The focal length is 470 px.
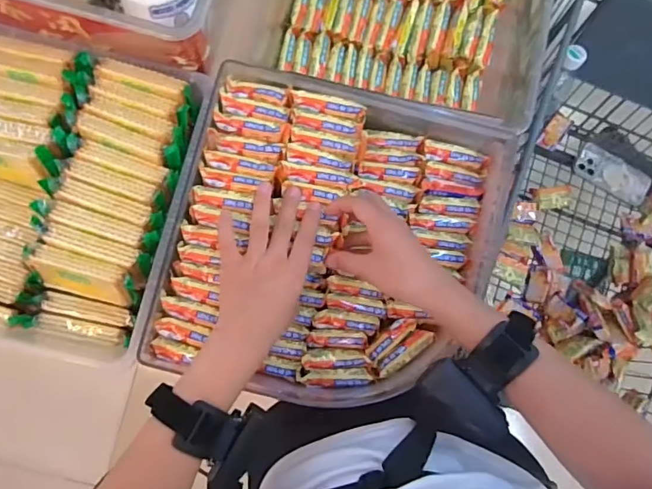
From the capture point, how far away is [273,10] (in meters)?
0.570

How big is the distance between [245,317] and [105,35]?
0.998ft

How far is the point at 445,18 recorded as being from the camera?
59.0 centimetres

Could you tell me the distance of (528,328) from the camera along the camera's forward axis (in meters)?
0.365

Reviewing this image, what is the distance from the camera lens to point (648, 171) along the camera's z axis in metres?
0.927

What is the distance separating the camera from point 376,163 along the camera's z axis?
1.690 feet

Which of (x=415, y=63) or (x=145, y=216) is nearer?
(x=145, y=216)

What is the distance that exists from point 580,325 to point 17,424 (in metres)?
1.502

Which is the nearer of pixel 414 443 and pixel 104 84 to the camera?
pixel 414 443

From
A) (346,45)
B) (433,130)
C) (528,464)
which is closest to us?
(528,464)

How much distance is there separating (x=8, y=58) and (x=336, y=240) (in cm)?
36.8

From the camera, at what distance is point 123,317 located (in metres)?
0.469

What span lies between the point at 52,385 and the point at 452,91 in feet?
4.690

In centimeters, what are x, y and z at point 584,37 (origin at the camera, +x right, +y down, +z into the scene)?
(40.7, -32.6, 74.5)

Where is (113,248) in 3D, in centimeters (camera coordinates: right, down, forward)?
(-19.7, 0.3, 43.5)

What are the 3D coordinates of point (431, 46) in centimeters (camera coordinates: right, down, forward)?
(13.1, -24.6, 58.8)

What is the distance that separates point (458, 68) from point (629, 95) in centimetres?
42.5

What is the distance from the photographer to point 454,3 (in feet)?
1.933

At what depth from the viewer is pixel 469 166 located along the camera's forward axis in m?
0.516

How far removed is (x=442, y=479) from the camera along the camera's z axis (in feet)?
1.115

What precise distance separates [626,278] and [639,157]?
248 millimetres

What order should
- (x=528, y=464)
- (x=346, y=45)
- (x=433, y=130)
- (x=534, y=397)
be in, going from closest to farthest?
(x=534, y=397) < (x=528, y=464) < (x=433, y=130) < (x=346, y=45)

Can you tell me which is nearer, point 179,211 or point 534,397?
point 534,397
